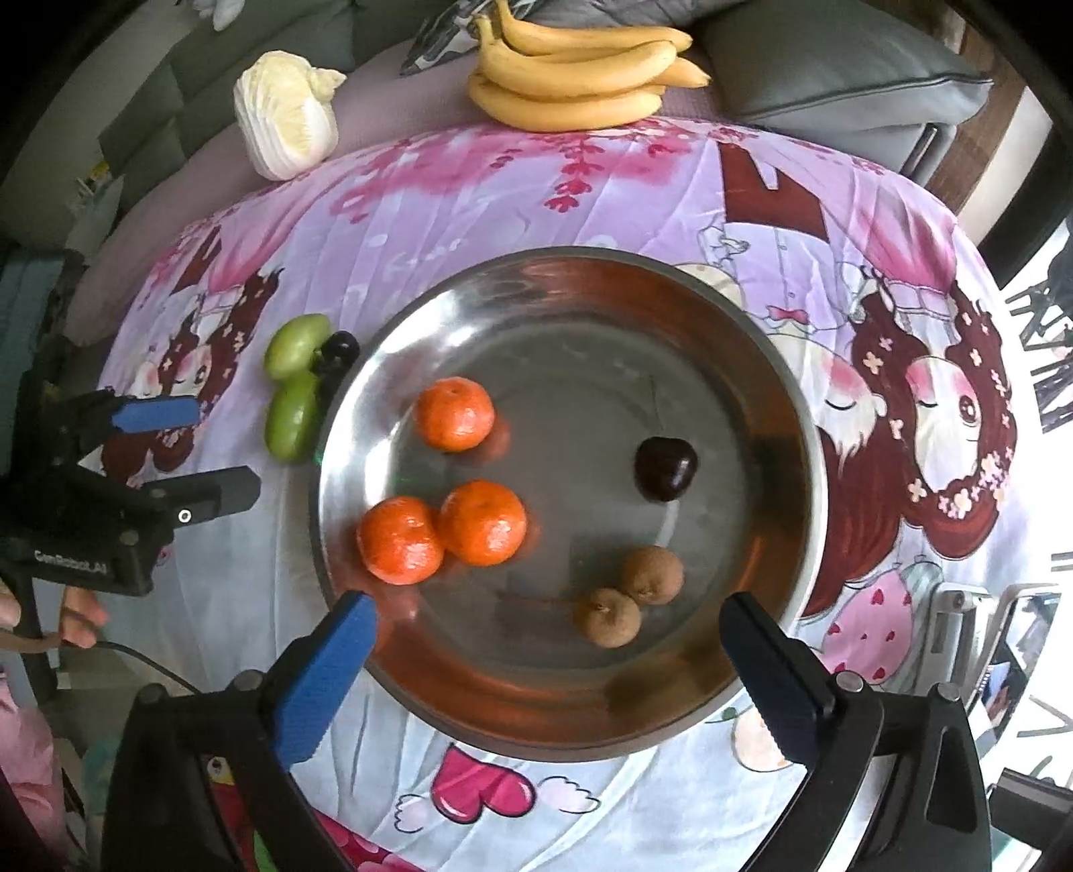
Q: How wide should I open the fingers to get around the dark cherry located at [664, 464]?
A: 0.026 metres
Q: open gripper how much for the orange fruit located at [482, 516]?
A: 0.036 metres
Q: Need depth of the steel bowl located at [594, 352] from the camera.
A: 0.205 metres
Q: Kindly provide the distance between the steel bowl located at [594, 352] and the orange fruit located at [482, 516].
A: 0.102 metres
